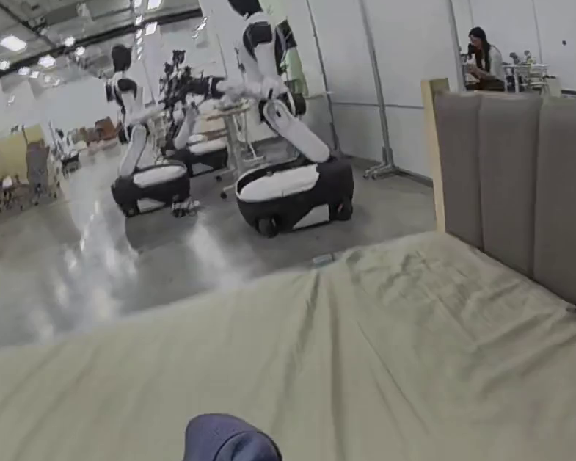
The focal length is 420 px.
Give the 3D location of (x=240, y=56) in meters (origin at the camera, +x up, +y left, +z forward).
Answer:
(1.050, 0.259, 2.389)

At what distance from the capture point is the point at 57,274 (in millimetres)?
2818

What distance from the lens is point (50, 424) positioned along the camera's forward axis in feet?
1.856

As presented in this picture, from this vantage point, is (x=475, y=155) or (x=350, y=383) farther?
(x=475, y=155)

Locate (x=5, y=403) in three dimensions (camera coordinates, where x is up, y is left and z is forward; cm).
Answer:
(-32.0, 54.3, 62.9)

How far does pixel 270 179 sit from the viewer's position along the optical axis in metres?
2.533

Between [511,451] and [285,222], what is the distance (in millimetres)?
2170

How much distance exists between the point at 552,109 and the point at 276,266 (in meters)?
1.716

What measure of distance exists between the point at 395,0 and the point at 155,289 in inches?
97.77

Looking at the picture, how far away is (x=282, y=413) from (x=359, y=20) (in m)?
3.326

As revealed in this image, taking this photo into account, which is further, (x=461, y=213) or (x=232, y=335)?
(x=461, y=213)

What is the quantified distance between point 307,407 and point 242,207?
2.107 meters

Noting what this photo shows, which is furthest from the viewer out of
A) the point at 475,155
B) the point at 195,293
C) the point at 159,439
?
the point at 195,293

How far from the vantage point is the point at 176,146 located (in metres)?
4.885

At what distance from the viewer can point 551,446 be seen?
0.398 m

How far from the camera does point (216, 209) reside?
3428mm

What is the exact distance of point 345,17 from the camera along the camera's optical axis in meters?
3.319

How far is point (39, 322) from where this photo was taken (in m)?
2.107

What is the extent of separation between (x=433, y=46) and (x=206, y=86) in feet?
4.710

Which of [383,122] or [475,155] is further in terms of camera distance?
[383,122]

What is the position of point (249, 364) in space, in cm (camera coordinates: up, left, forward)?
(-22.1, 6.2, 66.4)

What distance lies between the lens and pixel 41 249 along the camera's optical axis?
357.2 cm

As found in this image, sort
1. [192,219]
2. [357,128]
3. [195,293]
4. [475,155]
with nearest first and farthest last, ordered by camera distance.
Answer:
1. [475,155]
2. [195,293]
3. [192,219]
4. [357,128]
